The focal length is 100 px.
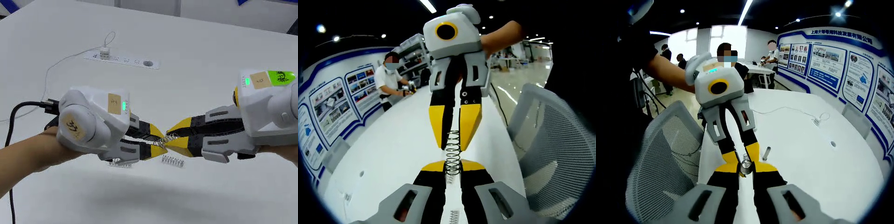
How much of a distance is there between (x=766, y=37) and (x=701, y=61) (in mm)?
5077

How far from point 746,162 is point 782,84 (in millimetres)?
4339

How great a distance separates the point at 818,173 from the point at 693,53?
517.6 cm

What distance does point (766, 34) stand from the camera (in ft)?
11.292

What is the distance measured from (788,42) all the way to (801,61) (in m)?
1.188

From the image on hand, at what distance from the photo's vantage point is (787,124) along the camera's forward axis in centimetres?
45.3

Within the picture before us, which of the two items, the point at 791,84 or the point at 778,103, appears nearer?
the point at 778,103

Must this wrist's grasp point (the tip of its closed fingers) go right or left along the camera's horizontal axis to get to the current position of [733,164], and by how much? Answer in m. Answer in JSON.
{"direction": "left", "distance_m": 0.019}

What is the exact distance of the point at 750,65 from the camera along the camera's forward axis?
107.63 inches

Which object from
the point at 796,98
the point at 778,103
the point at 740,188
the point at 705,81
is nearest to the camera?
the point at 705,81

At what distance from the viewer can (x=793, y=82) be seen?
3109 millimetres

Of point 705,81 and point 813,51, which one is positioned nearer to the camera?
point 705,81

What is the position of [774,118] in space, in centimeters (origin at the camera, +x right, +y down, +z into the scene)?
(14.3, 1.4, 49.0)

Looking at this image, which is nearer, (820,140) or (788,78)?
(820,140)

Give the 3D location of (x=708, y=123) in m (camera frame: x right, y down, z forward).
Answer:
(-0.064, 0.012, 0.154)

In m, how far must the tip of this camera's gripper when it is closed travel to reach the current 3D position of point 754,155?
0.015

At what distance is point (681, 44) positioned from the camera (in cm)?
292.7

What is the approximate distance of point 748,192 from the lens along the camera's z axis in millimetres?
198

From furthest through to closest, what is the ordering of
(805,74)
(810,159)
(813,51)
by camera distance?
(805,74) > (813,51) > (810,159)

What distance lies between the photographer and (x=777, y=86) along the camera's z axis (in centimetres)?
398.1

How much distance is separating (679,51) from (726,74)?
5258 millimetres

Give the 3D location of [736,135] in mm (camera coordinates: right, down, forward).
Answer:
(-38, 76, 372)

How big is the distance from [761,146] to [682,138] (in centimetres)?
27.6

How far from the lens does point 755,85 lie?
2603 millimetres

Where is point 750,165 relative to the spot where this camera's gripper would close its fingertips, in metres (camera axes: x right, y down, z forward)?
(0.001, 0.004, -0.008)

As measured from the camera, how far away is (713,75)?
0.108m

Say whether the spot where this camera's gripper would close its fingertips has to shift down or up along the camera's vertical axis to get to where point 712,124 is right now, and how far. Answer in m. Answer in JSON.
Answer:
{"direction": "up", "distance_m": 0.048}
